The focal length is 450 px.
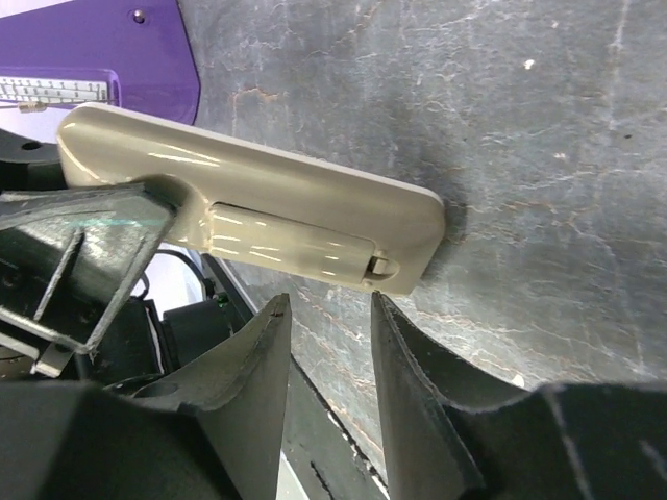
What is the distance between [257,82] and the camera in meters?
0.28

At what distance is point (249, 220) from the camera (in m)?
0.15

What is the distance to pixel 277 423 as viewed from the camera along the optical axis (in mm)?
111

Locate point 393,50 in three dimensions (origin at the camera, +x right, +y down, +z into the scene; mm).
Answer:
(22, -73, 164)

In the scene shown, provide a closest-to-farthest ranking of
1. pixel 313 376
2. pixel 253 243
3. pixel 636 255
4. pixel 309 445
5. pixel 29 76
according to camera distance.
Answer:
pixel 636 255 → pixel 253 243 → pixel 313 376 → pixel 309 445 → pixel 29 76

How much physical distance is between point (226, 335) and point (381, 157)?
10.79 inches

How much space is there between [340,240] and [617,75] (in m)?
0.09

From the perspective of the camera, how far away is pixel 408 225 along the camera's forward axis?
149 millimetres

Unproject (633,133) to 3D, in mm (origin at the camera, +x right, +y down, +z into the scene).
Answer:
(68, -26, 100)

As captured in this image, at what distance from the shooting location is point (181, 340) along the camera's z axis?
38.9cm

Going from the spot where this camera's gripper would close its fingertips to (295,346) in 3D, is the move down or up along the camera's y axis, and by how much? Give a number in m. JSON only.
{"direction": "down", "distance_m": 0.052}

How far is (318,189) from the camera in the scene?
0.14 meters

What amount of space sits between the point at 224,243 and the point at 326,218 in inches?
1.48

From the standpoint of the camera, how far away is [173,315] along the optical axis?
1.323 feet

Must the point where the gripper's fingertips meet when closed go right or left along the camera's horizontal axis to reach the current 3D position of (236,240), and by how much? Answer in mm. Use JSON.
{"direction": "left", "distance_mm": 33}

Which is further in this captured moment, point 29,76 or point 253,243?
point 29,76

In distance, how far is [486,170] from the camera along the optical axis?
0.14m

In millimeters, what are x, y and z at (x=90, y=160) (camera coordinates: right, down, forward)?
(-77, -28, 143)

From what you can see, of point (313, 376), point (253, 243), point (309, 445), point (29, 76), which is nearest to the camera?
point (253, 243)

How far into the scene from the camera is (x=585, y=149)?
4.35 inches

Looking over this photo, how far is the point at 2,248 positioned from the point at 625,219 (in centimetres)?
20.2

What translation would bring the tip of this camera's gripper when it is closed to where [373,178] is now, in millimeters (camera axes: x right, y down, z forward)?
(14, -41, 1)

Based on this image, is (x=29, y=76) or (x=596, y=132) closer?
(x=596, y=132)

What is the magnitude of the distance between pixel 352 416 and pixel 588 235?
0.619 ft

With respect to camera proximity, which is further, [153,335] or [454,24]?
[153,335]

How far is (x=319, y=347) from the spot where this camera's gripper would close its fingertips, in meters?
0.14

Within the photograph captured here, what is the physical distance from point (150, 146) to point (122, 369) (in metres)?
0.26
